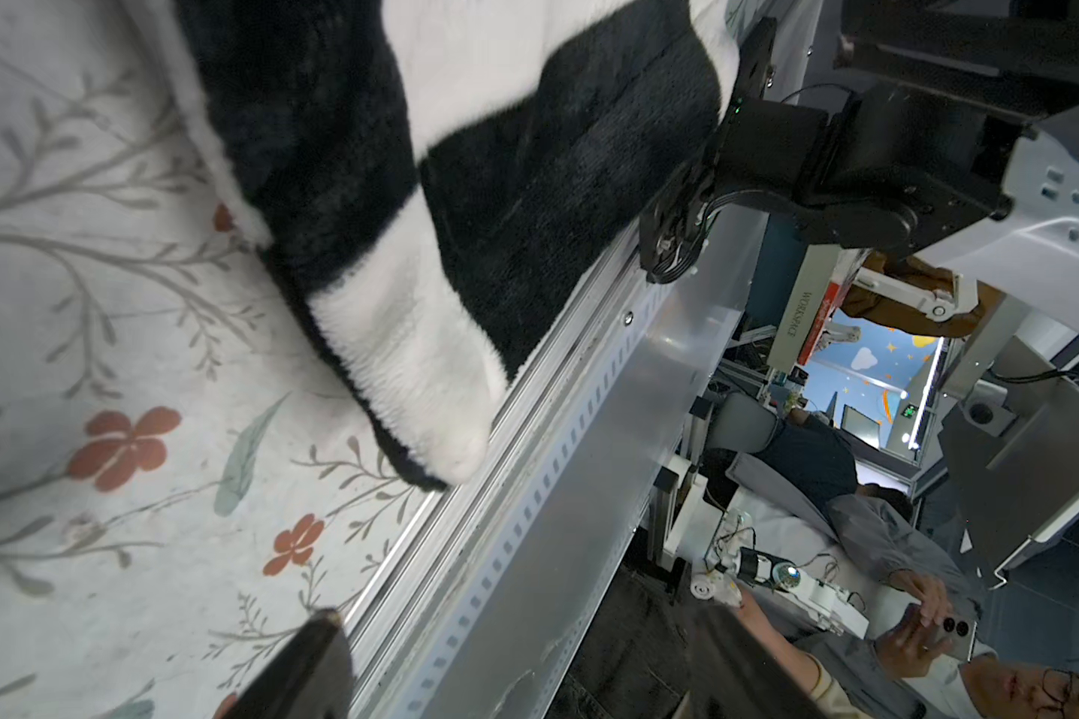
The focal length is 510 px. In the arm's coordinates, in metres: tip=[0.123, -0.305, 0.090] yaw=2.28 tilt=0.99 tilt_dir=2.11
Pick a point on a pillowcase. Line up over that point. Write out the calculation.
Pillowcase: pixel (496, 53)
Going straight down, the gripper lands at: (269, 457)
Error right in the picture ≈ 0.076 m
Error up in the picture ≈ 0.080 m
Picture right, in the arm's axes = (cos(yaw), sin(yaw)) = (cos(2.28), sin(2.28)) = (-0.651, 0.759)
Picture up, in the arm's axes = (-sin(yaw), cos(yaw)) = (-0.759, -0.651)
Move = error right * picture right + error up * picture up = 0.076 * (-0.651, 0.759) + 0.080 * (-0.759, -0.651) = (-0.110, 0.006) m
Target = tip + move = (0.123, -0.305) + (-0.110, 0.006) = (0.013, -0.299) m
Distance to move = sqrt((-0.110)^2 + 0.006^2) = 0.110 m
Lined up already (within 0.02 m)? 0.110 >= 0.02, so no
